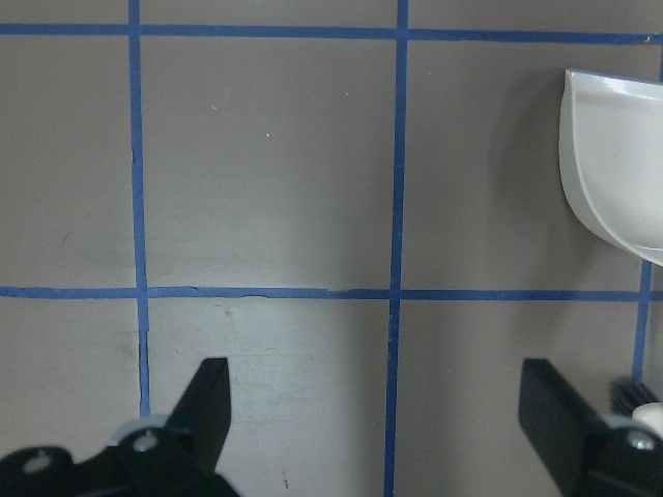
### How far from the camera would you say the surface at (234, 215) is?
Approx. 43.6 cm.

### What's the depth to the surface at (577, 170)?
Approx. 40.9 cm.

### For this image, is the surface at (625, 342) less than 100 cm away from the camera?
Yes.

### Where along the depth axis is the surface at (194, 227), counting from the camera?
Approx. 43.6 cm.

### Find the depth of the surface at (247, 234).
Approx. 43.8 cm.

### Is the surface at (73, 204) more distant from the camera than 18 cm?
Yes.

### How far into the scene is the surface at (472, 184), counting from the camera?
Approx. 44.1 cm.

